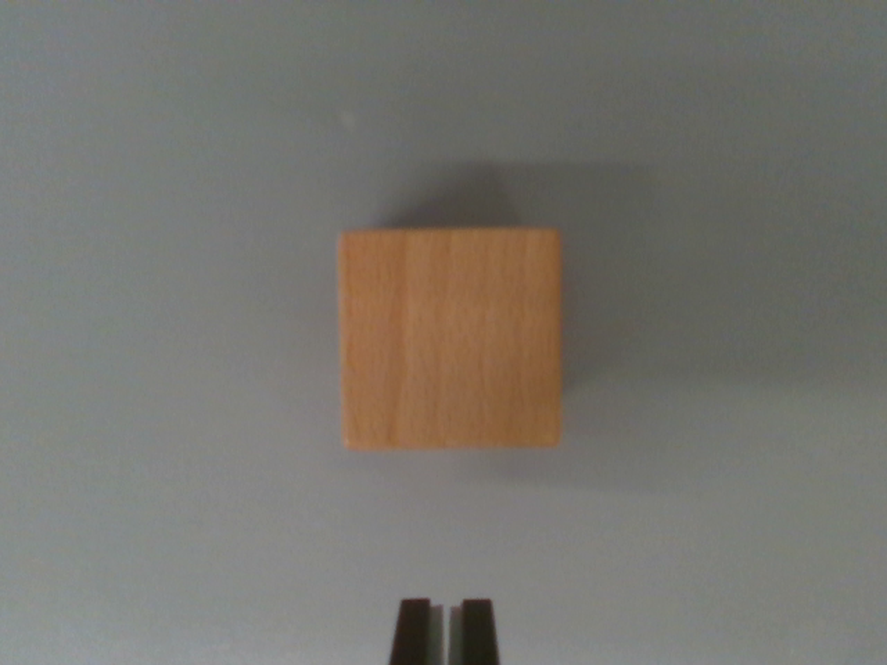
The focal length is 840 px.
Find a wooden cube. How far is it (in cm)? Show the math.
Location: (452, 341)
Endpoints: (449, 227), (449, 448)
Apparent size = 448 − 227 = 221 px
Actual size ≈ 4.4 cm
Distance = focal length × actual size / apparent size = 840 × 4.4 / 221 = 16.7 cm
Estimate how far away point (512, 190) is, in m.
0.21
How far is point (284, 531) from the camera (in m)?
0.21
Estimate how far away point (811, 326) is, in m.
0.21
